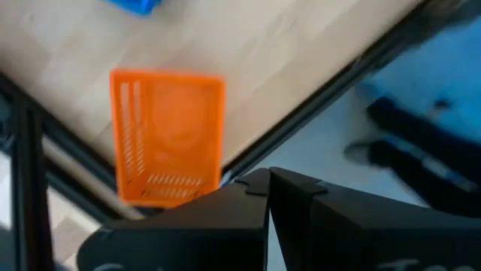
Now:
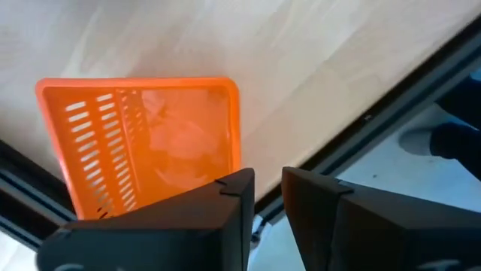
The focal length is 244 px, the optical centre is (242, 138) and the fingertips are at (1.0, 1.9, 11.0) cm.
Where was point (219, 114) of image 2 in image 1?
[210, 104]
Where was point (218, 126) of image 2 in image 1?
[207, 112]
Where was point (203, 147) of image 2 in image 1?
[193, 127]
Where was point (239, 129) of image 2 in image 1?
[222, 116]
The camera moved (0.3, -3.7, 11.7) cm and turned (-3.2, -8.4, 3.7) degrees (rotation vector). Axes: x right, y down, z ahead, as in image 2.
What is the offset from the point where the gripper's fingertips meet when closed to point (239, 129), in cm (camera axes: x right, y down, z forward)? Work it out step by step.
Same point in image 1: (222, 116)
Lens distortion: small
With the camera's turn undone = (222, 116) rotated by (3.2, 8.4, -3.7) degrees = (256, 102)
Shift in y = 102 − 129 = -27 px
Pixels from centre = 102 − 138 = -36 px
Depth = (focal length × move down − pixels from centre × move ahead) / shift = (244 × (-3.7) − (-36) × 11.7) / (-27) = (-902.8 − (-421.2)) / (-27) = -481.6 / (-27) = 17.8 cm
Right of the camera = (x − centre x) × depth / focal length = (239 − 242) × 17.8 / 244 = -0.2 cm
Down from the camera = (y − centre y) × depth / focal length = (129 − 138) × 17.8 / 244 = -0.7 cm
From the fingertips = (right, down, depth) − fingertips = (-0.2, -0.7, 17.8) − (1.0, 1.9, 11.0) = (-1.2, -2.6, 6.8) cm
Is that point where the fingertips would close? no
